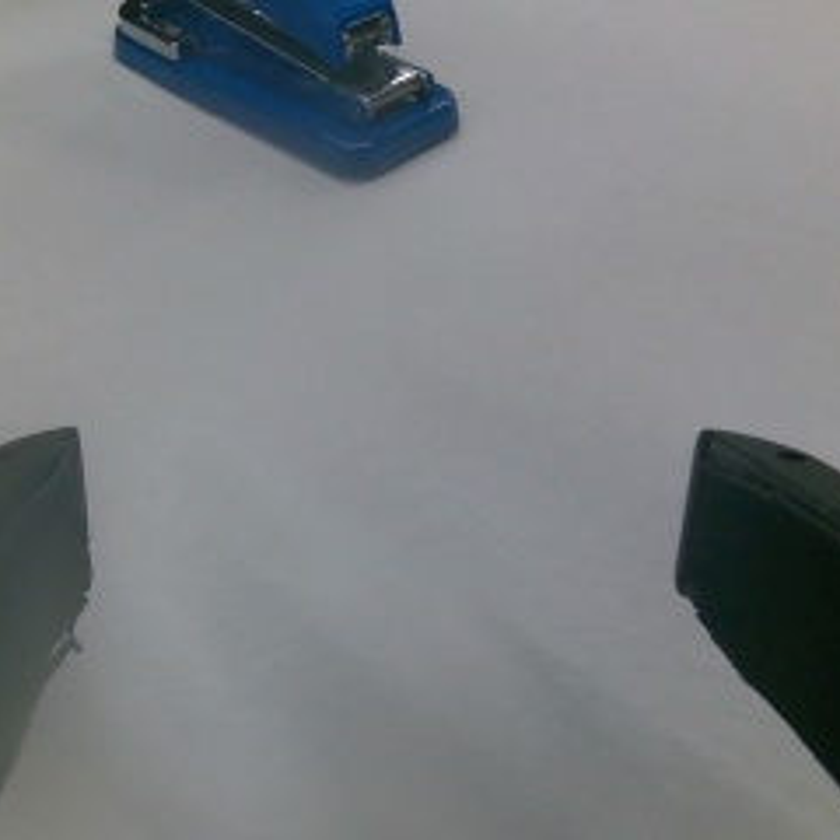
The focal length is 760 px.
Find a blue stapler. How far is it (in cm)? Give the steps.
Pixel: (281, 61)
Edge pixels: (169, 89), (446, 89)
Size in pixels = 446 - 169 = 277 px
Real size: about 9.2 cm
Distance from the camera = focal length * real size / size in pixels = 760 * 9.2 / 277 = 25.2 cm
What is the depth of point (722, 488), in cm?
8.4
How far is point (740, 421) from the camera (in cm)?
15.9
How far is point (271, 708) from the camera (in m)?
0.124
